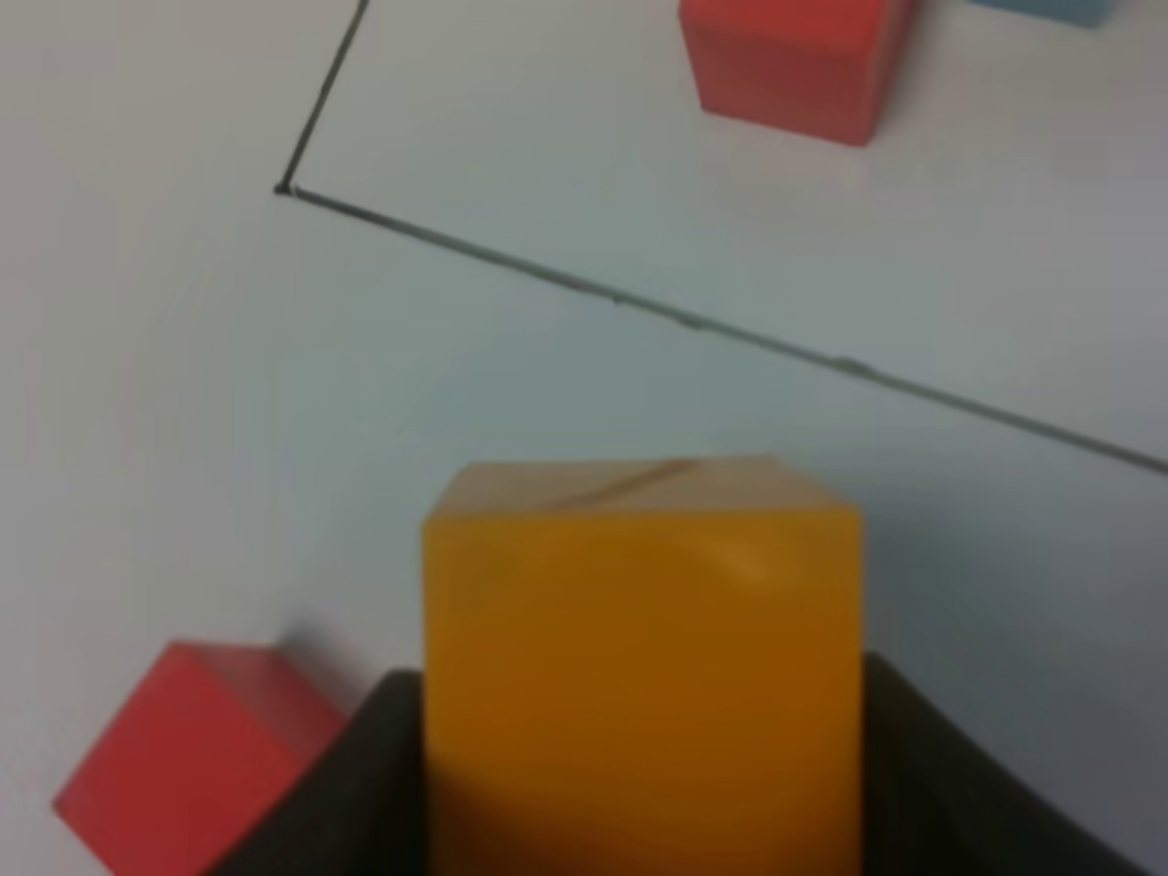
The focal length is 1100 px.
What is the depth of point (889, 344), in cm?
23.1
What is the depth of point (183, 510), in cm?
26.9
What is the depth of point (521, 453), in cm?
25.2
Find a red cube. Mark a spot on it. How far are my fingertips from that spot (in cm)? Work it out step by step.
Where the fingertips would meet: at (622, 727), depth ≈ 12.0 cm
Red cube: at (796, 64), depth ≈ 22.5 cm
Ahead = object depth − fingertip depth = 22.5 − 12.0 = 10.5 cm
Right of the fingertips ≈ 3.9 cm
Down from the fingertips ≈ -10.8 cm
Distance = √(ahead² + right² + down²) = √(10.5² + 3.9² + (-10.8)²) = 15.6 cm
